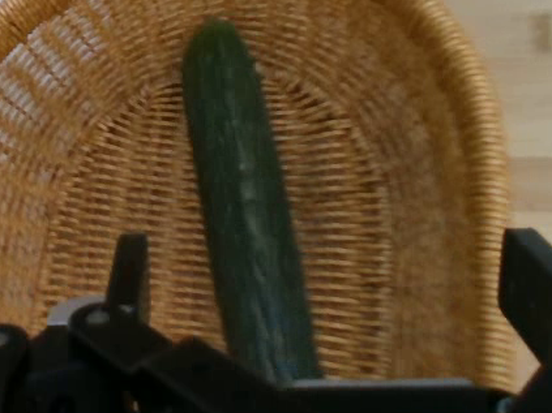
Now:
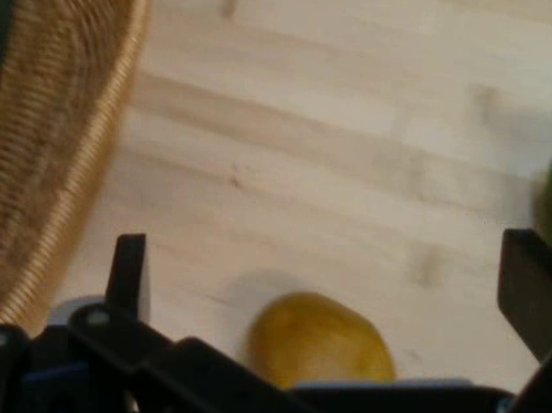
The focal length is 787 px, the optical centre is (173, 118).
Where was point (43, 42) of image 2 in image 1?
[321, 153]
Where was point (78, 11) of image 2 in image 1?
[351, 102]
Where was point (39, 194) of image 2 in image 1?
[399, 358]
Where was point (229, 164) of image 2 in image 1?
out of view
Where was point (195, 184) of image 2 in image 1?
out of view
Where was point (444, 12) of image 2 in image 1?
out of view
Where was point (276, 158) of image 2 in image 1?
out of view
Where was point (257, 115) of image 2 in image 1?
out of view
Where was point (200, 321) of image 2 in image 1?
out of view
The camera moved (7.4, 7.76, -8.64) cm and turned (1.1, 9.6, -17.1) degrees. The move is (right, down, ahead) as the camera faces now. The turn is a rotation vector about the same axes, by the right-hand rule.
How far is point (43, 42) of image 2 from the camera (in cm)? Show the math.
Same point in image 1: (321, 153)
Lens distortion: small
With the camera's turn undone = (321, 153) rotated by (-1.1, -9.6, 17.1) degrees = (171, 189)
Parallax in y = 189 - 42 = 147 px
Pixels from centre = 189 - 118 = 71 px
Depth = (focal length * move down - pixels from centre * move ahead) / parallax = (787 * 7.76 - 71 * (-8.64)) / 147 = (6107.12 - (-613.44)) / 147 = 6720.56 / 147 = 45.7 cm
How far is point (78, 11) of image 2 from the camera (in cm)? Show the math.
Same point in image 1: (351, 102)
Lens distortion: small
With the camera's turn undone = (351, 102) rotated by (-1.1, -9.6, 17.1) degrees = (213, 150)
Parallax in y = 150 - 11 = 139 px
Pixels from centre = 150 - 118 = 32 px
Depth = (focal length * move down - pixels from centre * move ahead) / parallax = (787 * 7.76 - 32 * (-8.64)) / 139 = (6107.12 - (-276.48)) / 139 = 6383.6 / 139 = 45.9 cm
